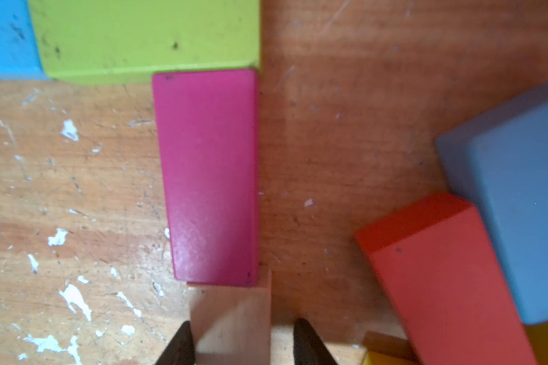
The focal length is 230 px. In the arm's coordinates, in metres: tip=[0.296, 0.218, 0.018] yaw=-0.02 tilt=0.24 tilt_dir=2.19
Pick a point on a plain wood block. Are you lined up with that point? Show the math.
Plain wood block: at (231, 343)
Spot straight below the gripper: (247, 333)
Offset right in the image: about -0.004 m
Offset up in the image: about 0.006 m, ignoring height (the point only appears below the landing spot because of the viewpoint)
Image right, in the arm's axes = (cos(yaw), sin(yaw)) = (cos(-0.02), sin(-0.02)) = (1.000, -0.020)
Image up, in the arm's axes = (-sin(yaw), cos(yaw)) = (0.020, 1.000)
Move = offset right * image right + offset up * image up = -0.004 * (1.000, -0.020) + 0.006 * (0.020, 1.000) = (-0.004, 0.006) m
New position = tip + move = (0.296, 0.218) + (-0.004, 0.006) = (0.292, 0.224) m
Length of the move = sqrt((-0.004)^2 + 0.006^2) = 0.007 m
Lined up (within 0.02 m)? 0.007 < 0.02, so yes
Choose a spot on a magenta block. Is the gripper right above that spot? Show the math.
Magenta block: at (211, 178)
Spot straight below the gripper: (247, 333)
Offset right in the image: about -0.009 m
Offset up in the image: about 0.062 m
Image right, in the arm's axes = (cos(yaw), sin(yaw)) = (cos(-0.02), sin(-0.02)) = (1.000, -0.020)
Image up, in the arm's axes = (-sin(yaw), cos(yaw)) = (0.020, 1.000)
Move = offset right * image right + offset up * image up = -0.009 * (1.000, -0.020) + 0.062 * (0.020, 1.000) = (-0.008, 0.062) m
New position = tip + move = (0.296, 0.218) + (-0.008, 0.062) = (0.288, 0.280) m
Length of the move = sqrt((-0.008)^2 + 0.062^2) = 0.063 m
Lined up (within 0.02 m)? 0.063 >= 0.02, so no
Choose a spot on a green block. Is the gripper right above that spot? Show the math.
Green block: at (144, 35)
Spot straight below the gripper: (247, 333)
Offset right in the image: about -0.025 m
Offset up in the image: about 0.097 m
Image right, in the arm's axes = (cos(yaw), sin(yaw)) = (cos(-0.02), sin(-0.02)) = (1.000, -0.020)
Image up, in the arm's axes = (-sin(yaw), cos(yaw)) = (0.020, 1.000)
Move = offset right * image right + offset up * image up = -0.025 * (1.000, -0.020) + 0.097 * (0.020, 1.000) = (-0.023, 0.098) m
New position = tip + move = (0.296, 0.218) + (-0.023, 0.098) = (0.273, 0.316) m
Length of the move = sqrt((-0.023)^2 + 0.098^2) = 0.101 m
Lined up (within 0.02 m)? 0.101 >= 0.02, so no
